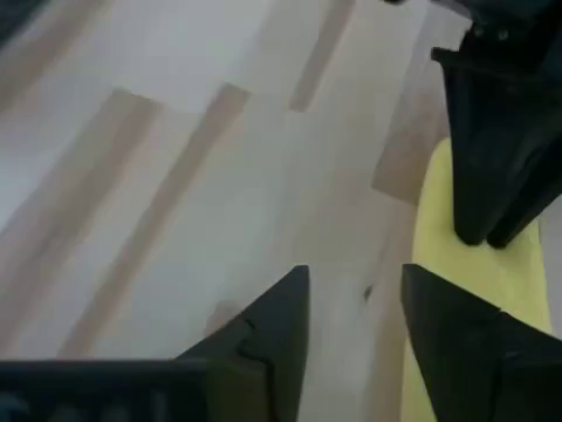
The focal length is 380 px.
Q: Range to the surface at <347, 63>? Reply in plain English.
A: Judging by eye, the surface at <347, 63> is 0.210 meters from the camera.
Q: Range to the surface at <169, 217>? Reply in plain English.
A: Judging by eye, the surface at <169, 217> is 0.162 meters from the camera.
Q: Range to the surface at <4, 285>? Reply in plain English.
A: Judging by eye, the surface at <4, 285> is 0.145 meters from the camera.
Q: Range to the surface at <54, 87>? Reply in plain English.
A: Judging by eye, the surface at <54, 87> is 0.182 meters from the camera.
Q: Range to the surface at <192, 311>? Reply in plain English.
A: Judging by eye, the surface at <192, 311> is 0.148 meters from the camera.
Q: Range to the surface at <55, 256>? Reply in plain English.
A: Judging by eye, the surface at <55, 256> is 0.151 meters from the camera.
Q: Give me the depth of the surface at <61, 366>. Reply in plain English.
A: From the lens, the surface at <61, 366> is about 0.037 meters away.
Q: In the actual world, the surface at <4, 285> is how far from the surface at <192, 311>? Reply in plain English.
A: The 3D distance between the surface at <4, 285> and the surface at <192, 311> comes to 0.067 meters.
